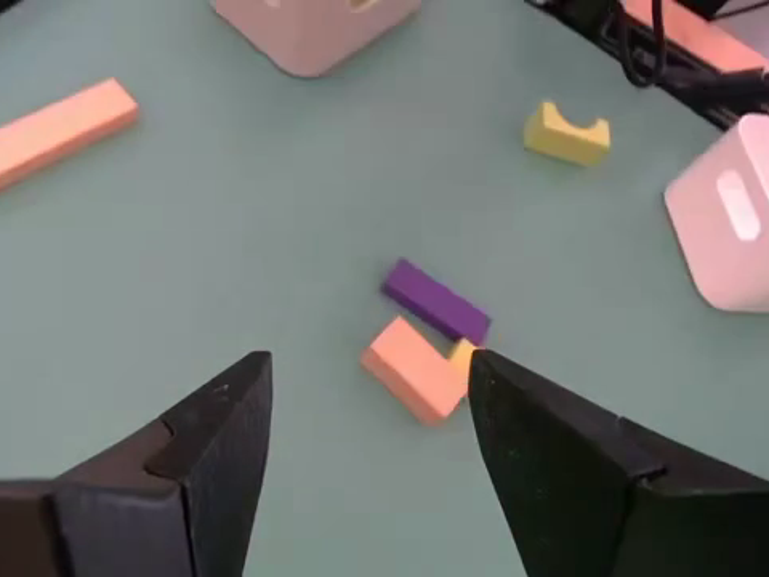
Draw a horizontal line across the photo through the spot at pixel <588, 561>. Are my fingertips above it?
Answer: yes
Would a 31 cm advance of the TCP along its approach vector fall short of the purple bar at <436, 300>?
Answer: no
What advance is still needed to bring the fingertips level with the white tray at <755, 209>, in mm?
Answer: 275
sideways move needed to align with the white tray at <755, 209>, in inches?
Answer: right: 11.9
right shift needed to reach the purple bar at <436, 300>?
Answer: yes
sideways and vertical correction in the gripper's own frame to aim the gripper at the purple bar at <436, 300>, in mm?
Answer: right: 65, down: 68
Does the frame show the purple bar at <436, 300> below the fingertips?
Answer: no
